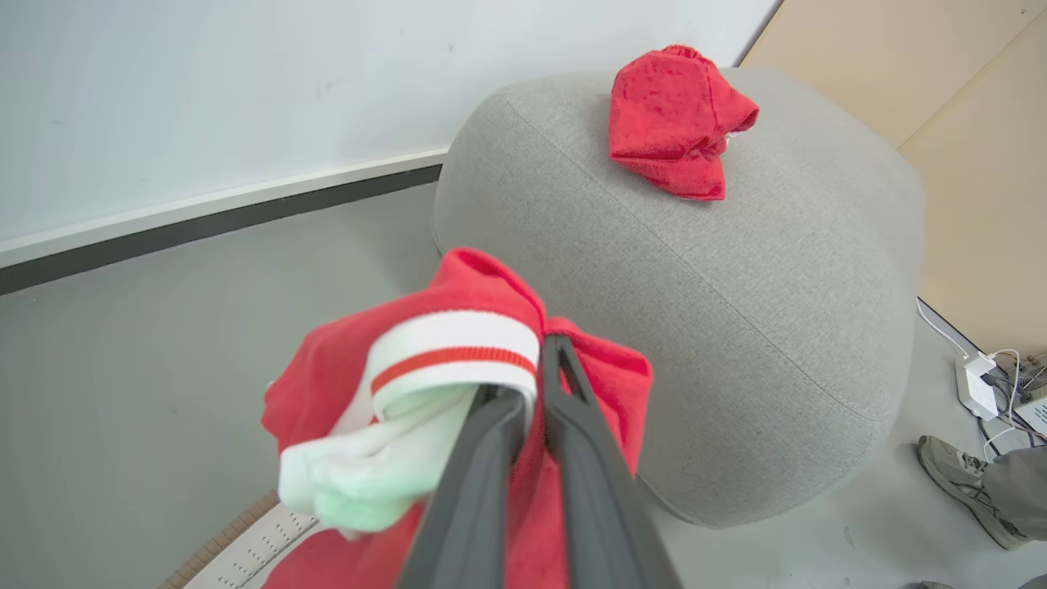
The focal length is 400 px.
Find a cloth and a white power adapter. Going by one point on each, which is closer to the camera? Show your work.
Cloth: at (677, 107), depth ≈ 36.3 cm
White power adapter: at (968, 366), depth ≈ 114.1 cm
Comparison: 36.3 < 114.1
Answer: cloth
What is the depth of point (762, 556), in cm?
58.4
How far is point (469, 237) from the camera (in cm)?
50.2
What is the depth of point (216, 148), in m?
0.495
